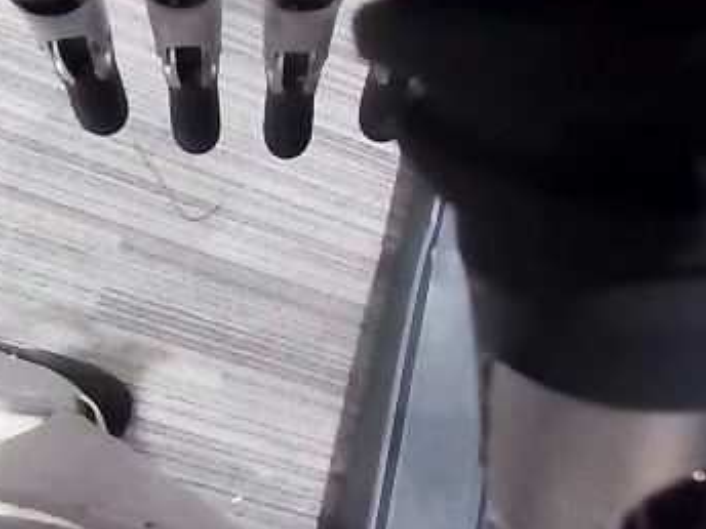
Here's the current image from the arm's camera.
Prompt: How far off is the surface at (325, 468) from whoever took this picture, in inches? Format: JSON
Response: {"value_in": 22.9}

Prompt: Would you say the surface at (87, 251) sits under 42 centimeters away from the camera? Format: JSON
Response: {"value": false}

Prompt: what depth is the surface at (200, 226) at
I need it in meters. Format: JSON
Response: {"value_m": 0.597}

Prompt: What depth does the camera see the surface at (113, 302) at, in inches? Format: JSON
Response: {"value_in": 21.6}

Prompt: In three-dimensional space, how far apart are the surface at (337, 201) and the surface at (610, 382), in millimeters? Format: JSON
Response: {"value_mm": 589}

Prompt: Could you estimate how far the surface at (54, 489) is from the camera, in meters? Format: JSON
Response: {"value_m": 0.146}

